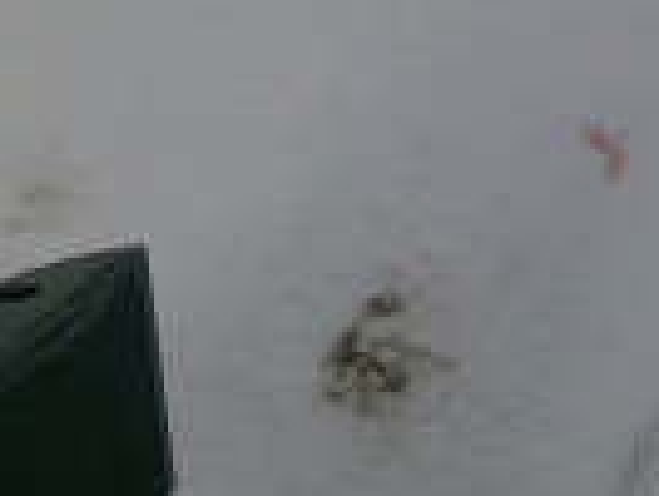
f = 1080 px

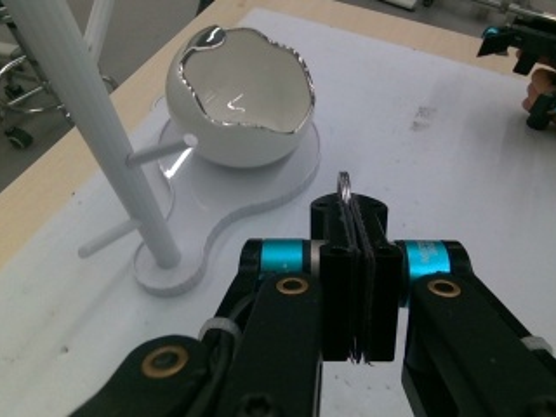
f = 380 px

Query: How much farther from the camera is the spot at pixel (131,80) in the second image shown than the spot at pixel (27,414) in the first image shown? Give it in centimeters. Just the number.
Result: 43
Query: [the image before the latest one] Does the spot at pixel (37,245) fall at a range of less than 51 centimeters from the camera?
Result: Yes.
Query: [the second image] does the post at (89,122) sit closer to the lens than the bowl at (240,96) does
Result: Yes.
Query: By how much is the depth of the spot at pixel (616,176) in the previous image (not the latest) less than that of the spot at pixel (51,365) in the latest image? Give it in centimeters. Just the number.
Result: 9
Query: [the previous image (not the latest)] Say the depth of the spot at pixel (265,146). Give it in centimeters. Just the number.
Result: 21
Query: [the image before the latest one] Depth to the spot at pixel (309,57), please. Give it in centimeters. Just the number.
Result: 21
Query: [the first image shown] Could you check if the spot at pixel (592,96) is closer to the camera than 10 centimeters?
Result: No.
